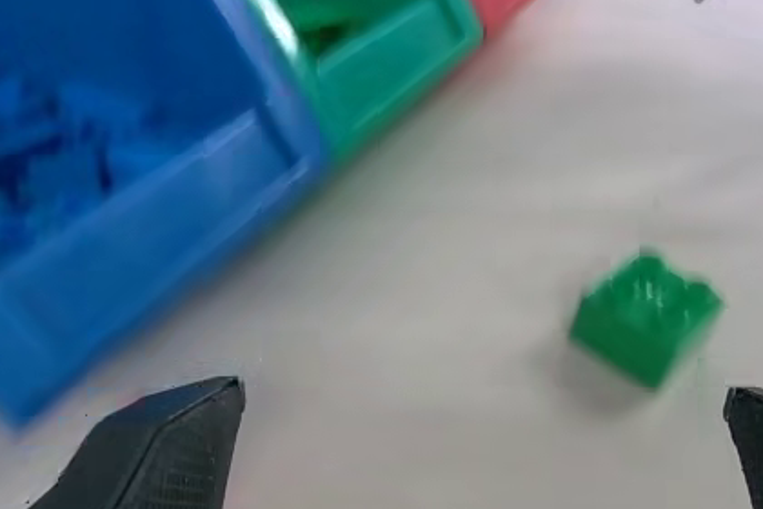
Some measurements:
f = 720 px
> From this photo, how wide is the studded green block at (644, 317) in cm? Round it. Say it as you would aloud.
three centimetres
